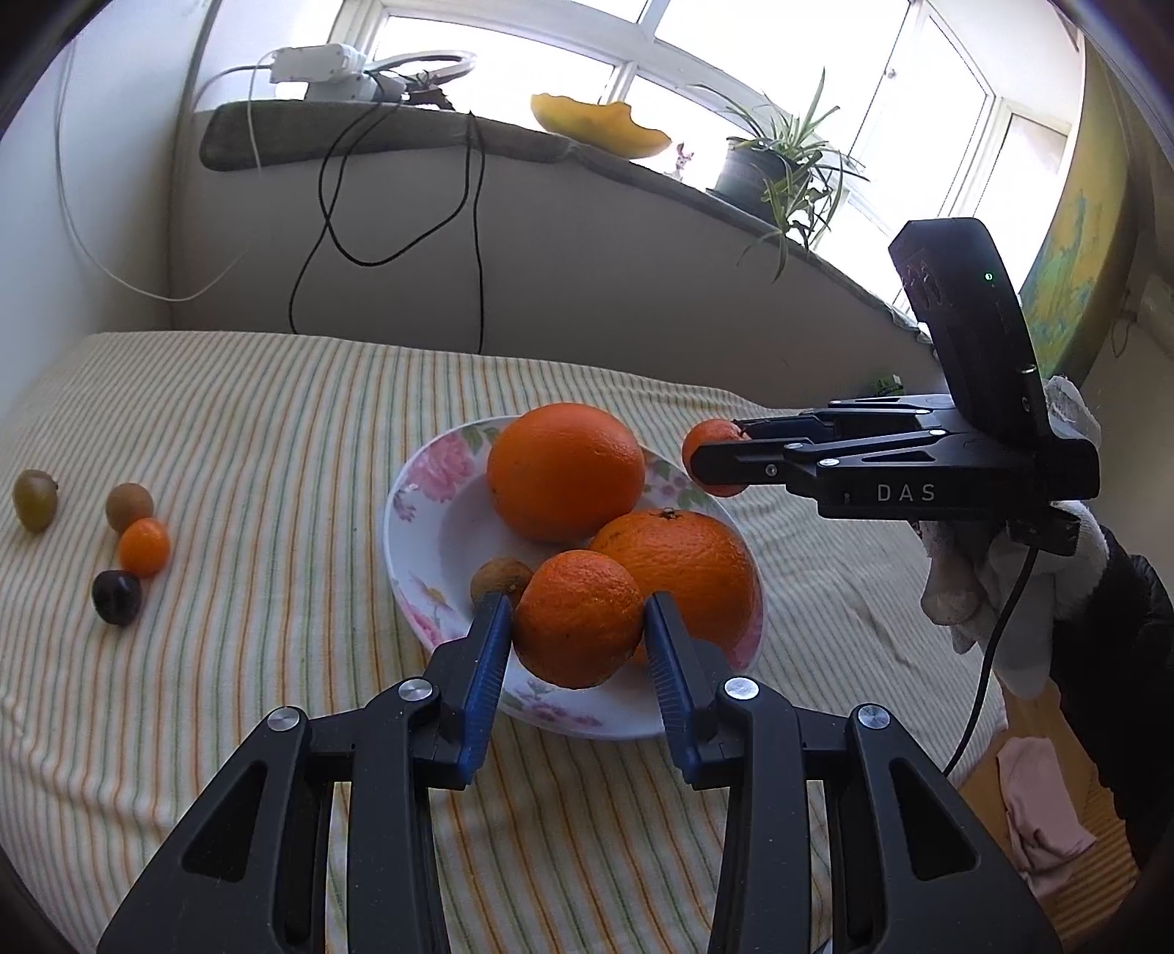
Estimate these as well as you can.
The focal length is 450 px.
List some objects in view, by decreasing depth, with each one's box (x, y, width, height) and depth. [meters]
- potted green plant: [702, 70, 162, 208], 0.411 m
- yellow bowl: [531, 93, 140, 66], 0.378 m
- white floral plate: [383, 417, 382, 323], 0.188 m

